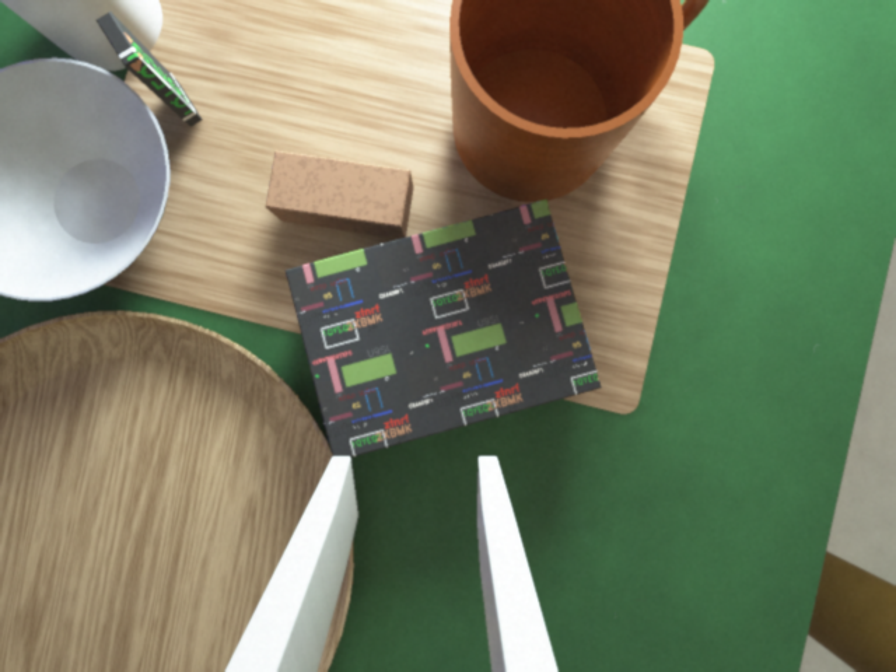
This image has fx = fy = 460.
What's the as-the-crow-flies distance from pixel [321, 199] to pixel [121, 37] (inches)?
4.4
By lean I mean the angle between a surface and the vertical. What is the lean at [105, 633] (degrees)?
90
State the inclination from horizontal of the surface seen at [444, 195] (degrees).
0
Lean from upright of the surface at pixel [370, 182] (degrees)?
90
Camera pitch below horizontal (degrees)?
87
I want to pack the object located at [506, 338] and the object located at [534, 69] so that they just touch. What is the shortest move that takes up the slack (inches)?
0.4
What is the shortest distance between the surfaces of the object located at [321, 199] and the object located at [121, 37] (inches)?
2.3
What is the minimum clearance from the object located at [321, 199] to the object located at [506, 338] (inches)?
0.4
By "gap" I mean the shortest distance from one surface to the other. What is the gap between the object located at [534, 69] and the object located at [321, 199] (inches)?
1.2
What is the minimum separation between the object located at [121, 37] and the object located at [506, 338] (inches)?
4.5
